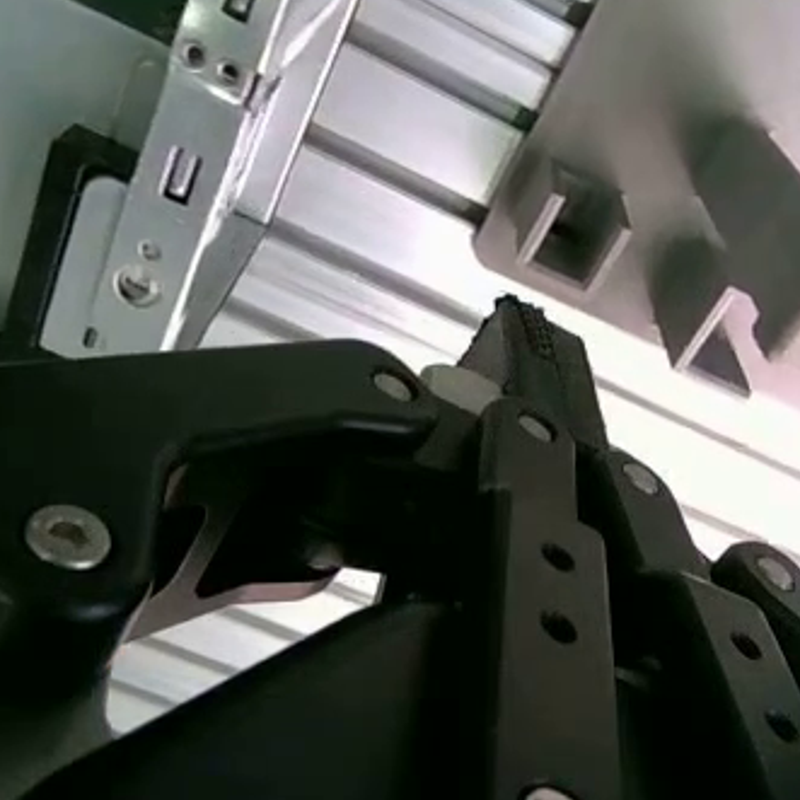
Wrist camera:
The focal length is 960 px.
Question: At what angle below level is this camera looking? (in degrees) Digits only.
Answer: 57

